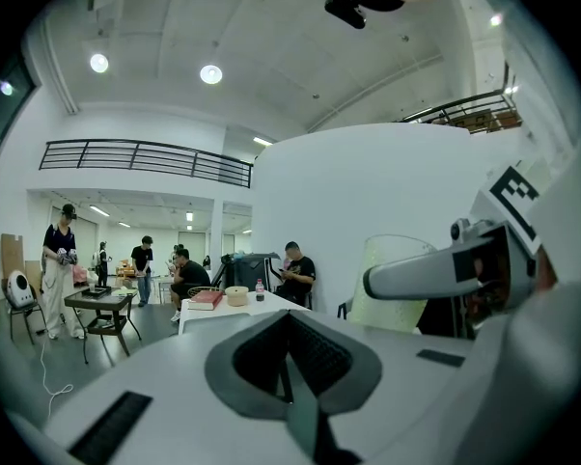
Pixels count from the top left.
<question>Please tell me the depth of the spot at 179,300 as seen from the camera. Measure in centimetres. No need to be exact.</question>
<answer>About 168 cm</answer>
<question>What distance is there between the spot at 179,300 and the spot at 290,279 in centimetres? No need to be exact.</question>
<answer>About 169 cm</answer>
<question>distance camera the spot at 183,121
Measure in centimetres. No need to be exact.</question>
<answer>About 293 cm</answer>
<question>I want to know how far the spot at 180,167 is from the camera. Measure in centimetres. No need to be exact.</question>
<answer>About 283 cm</answer>
<question>What's the 3D distance the spot at 180,167 to the spot at 203,277 in centimetres? No need to be exact.</question>
<answer>About 277 cm</answer>
<question>Estimate the distance from the camera to the spot at 290,279. Measure in centimetres. No need to be exact.</question>
<answer>About 177 cm</answer>
<question>For the log: distance between the spot at 243,177 and the spot at 291,177 in centimetres? No need to be exact.</question>
<answer>About 214 cm</answer>
